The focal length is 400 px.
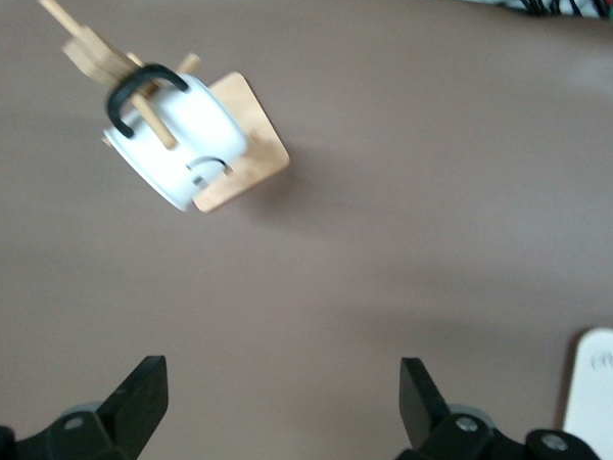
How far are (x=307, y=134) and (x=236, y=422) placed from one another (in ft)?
1.520

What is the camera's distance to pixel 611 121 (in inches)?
22.54

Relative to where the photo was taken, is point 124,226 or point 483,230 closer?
point 483,230

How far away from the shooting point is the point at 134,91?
290 mm

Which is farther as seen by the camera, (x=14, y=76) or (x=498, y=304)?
(x=14, y=76)

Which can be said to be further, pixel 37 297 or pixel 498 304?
pixel 37 297

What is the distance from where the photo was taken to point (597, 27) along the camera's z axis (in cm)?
57.1

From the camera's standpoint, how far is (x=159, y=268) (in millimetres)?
626

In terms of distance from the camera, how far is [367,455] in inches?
23.94

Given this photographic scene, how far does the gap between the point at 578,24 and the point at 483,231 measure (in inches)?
13.09

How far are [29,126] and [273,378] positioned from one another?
563 millimetres

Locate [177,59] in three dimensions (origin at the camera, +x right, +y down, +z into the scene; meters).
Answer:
(-0.203, -0.267, 0.618)

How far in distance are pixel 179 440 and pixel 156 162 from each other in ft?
1.655

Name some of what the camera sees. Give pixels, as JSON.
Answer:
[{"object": "cup", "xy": [182, 142]}]

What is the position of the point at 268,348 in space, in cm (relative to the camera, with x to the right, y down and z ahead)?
(-5.9, 18.3, 61.6)

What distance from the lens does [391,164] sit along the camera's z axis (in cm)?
59.8

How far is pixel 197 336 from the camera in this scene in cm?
62.4

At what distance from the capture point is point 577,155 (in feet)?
1.895
